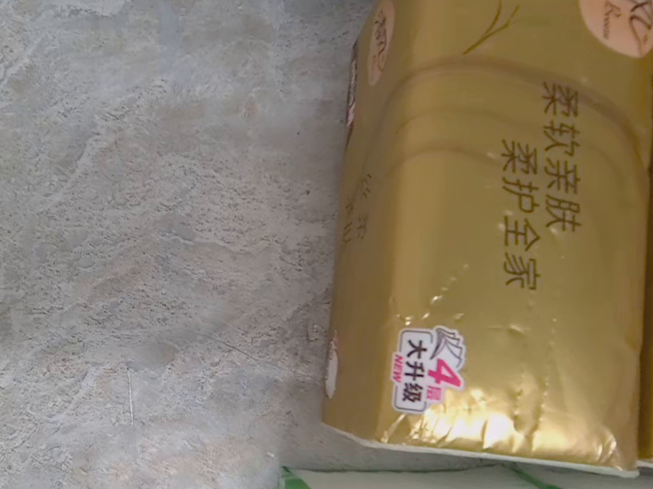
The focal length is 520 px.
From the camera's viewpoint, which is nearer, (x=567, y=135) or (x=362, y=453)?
(x=567, y=135)

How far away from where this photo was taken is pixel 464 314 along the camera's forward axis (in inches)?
6.98

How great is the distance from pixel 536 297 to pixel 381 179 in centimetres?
5.9

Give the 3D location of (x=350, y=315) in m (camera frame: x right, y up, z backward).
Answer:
(0.007, -0.026, -0.206)

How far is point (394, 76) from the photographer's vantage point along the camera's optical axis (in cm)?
20.1

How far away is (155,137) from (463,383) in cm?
15.8

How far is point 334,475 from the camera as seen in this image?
212 mm

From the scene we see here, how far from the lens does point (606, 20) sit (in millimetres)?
204

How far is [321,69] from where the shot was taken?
0.840 feet

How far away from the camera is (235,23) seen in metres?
0.25

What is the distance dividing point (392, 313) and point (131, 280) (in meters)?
0.11

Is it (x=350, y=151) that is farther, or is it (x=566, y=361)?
(x=350, y=151)

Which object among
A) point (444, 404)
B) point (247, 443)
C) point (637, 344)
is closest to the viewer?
point (444, 404)

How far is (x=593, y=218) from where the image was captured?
19.2cm

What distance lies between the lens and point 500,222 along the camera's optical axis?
186 mm

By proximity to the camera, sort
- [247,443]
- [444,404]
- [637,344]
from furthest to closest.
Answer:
[247,443] > [637,344] > [444,404]

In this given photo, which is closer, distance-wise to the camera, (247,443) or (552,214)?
(552,214)

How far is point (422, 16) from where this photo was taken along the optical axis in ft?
0.65

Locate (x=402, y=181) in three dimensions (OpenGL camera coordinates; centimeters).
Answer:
(2.2, 1.8, -18.8)

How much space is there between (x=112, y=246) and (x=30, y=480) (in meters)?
0.10

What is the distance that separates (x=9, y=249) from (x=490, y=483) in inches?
8.56

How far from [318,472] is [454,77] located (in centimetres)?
14.4

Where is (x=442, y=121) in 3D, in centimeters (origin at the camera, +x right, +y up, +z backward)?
(3.3, 3.5, -19.0)
